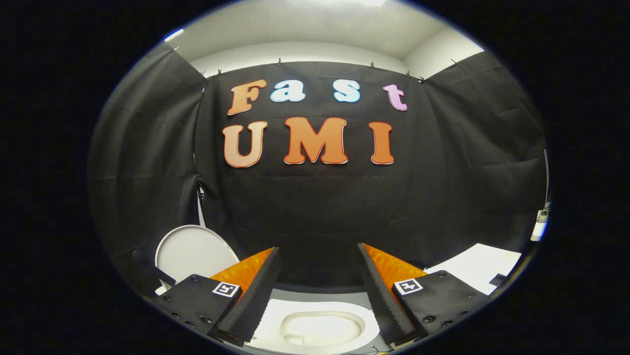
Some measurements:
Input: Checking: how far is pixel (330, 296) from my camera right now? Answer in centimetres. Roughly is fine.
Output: 109
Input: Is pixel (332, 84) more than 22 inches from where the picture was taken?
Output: yes
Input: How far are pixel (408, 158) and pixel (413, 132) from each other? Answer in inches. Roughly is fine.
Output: 10
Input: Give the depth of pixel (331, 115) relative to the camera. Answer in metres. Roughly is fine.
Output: 1.00
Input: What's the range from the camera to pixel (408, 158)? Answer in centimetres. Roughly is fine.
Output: 103
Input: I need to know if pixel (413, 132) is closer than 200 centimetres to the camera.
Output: yes
